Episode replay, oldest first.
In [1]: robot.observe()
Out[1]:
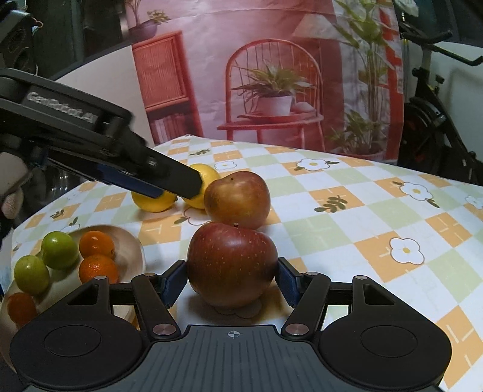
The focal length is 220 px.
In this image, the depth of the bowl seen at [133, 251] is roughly 204 mm.
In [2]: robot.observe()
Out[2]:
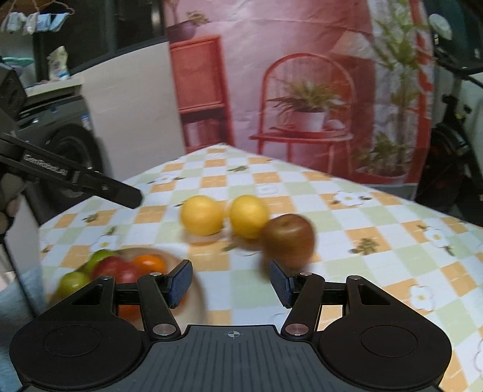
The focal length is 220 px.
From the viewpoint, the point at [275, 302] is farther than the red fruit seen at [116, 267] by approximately 31 mm.
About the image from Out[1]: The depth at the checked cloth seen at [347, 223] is 217 mm.
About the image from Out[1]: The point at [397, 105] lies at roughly 814 mm from the camera.
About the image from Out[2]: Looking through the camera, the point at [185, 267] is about 123 mm away.
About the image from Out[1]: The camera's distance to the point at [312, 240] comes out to 206 mm.
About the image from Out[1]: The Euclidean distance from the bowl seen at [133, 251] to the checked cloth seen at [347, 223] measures 222 mm.
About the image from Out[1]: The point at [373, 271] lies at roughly 158 mm from the camera.
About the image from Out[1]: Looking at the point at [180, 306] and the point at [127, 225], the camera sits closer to the point at [180, 306].
